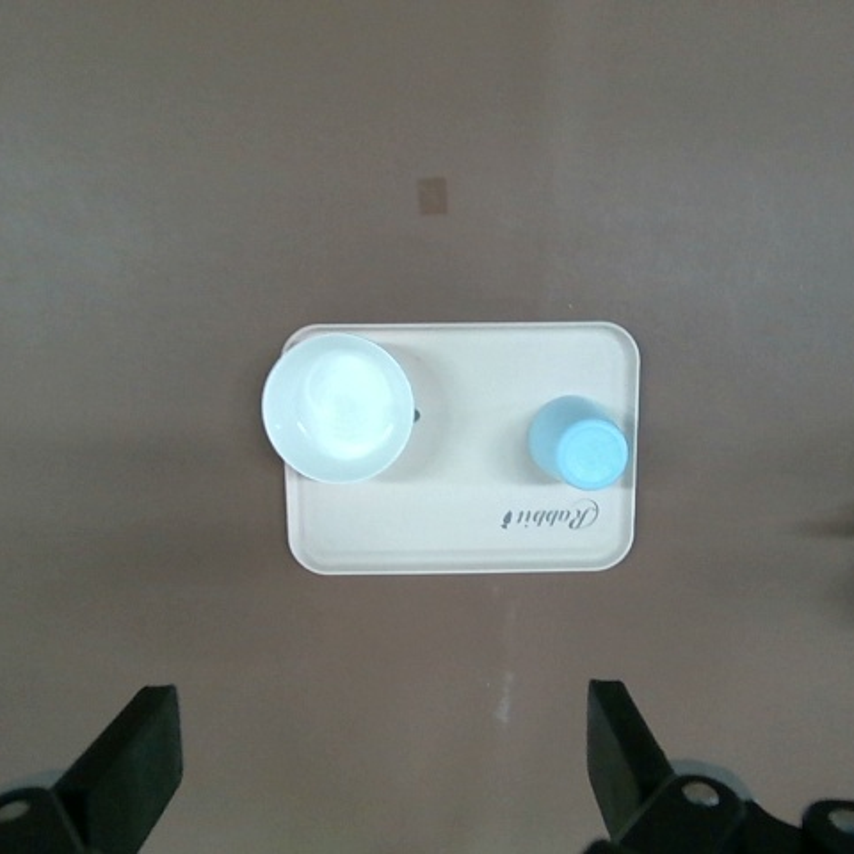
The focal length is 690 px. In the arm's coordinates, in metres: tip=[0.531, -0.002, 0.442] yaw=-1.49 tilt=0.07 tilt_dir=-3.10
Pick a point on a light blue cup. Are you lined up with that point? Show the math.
Light blue cup: pixel (577, 443)
Spot straight below the gripper: (420, 423)
Offset right in the picture ≈ 0.119 m
Offset up in the picture ≈ -0.006 m
Picture right, in the arm's axes = (cos(yaw), sin(yaw)) = (cos(-1.49), sin(-1.49)) = (0.081, -0.997)
Picture up, in the arm's axes = (-sin(yaw), cos(yaw)) = (0.997, 0.081)
Move = offset right × picture right + offset up × picture up = 0.119 × (0.081, -0.997) + (-0.006) × (0.997, 0.081) = (0.004, -0.119) m
Goal = tip + move = (0.531, -0.002) + (0.004, -0.119) = (0.535, -0.121) m
Distance to move = √(0.004² + (-0.119)²) = 0.119 m
Lined up (within 0.02 m)? 0.119 ≥ 0.02, so no
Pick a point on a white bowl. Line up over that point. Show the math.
White bowl: pixel (337, 392)
Spot straight below the gripper: (420, 423)
Offset right in the picture ≈ -0.070 m
Offset up in the picture ≈ 0.032 m
Picture right, in the arm's axes = (cos(yaw), sin(yaw)) = (cos(-1.49), sin(-1.49)) = (0.081, -0.997)
Picture up, in the arm's axes = (-sin(yaw), cos(yaw)) = (0.997, 0.081)
Move = offset right × picture right + offset up × picture up = -0.070 × (0.081, -0.997) + 0.032 × (0.997, 0.081) = (0.026, 0.072) m
Goal = tip + move = (0.531, -0.002) + (0.026, 0.072) = (0.557, 0.070) m
Distance to move = √(0.026² + 0.072²) = 0.077 m
Lined up to begin with (within 0.02 m)? 0.077 ≥ 0.02, so no
